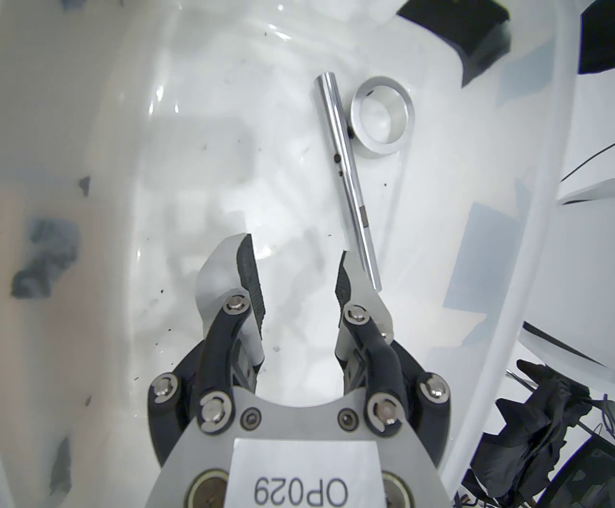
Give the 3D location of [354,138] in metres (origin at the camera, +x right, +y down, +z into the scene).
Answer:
(0.038, -0.084, 0.158)

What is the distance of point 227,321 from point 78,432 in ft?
0.521

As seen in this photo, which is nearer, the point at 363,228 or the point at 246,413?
the point at 246,413

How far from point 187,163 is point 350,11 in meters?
0.150

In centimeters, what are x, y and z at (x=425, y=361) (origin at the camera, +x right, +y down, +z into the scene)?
(12.5, 10.1, 22.2)

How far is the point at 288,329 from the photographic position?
17.1 centimetres

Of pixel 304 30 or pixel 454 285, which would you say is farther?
pixel 454 285

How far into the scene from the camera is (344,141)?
0.510ft

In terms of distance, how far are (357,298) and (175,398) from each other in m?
0.074

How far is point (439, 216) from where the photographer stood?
195mm

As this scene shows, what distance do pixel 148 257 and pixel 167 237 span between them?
16 mm

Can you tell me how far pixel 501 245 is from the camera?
0.748 ft

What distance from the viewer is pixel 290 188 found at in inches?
6.06

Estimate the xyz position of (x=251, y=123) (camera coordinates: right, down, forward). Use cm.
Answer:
(-2.9, -8.4, 14.0)

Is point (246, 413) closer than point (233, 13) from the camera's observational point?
Yes

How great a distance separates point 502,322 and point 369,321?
0.884 ft

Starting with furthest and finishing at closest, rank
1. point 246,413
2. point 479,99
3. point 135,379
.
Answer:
point 479,99 > point 135,379 > point 246,413

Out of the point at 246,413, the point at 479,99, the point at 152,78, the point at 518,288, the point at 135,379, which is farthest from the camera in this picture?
the point at 518,288

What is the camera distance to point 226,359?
7.0cm

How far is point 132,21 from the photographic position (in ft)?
0.366

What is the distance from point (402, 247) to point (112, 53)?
0.225 metres

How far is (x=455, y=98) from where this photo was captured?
0.179 metres

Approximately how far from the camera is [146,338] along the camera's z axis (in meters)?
0.142
